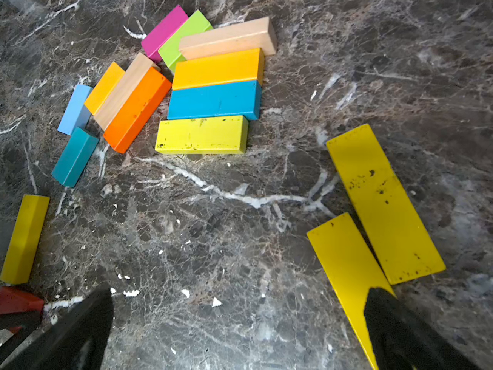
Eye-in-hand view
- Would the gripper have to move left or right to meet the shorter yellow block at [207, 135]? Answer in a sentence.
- With the gripper as reference, the shorter yellow block at [207, 135] sits to the left.
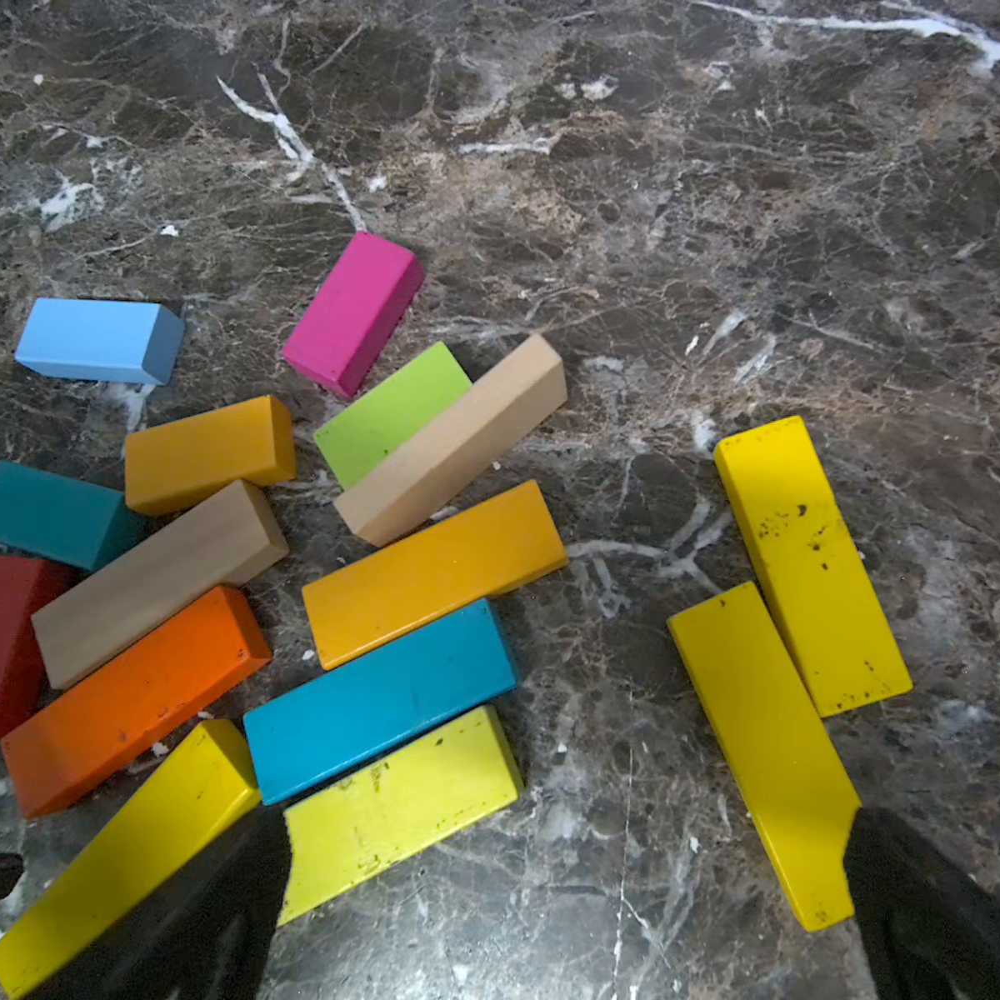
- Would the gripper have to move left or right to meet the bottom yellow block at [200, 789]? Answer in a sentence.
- With the gripper as reference, the bottom yellow block at [200, 789] sits to the left.
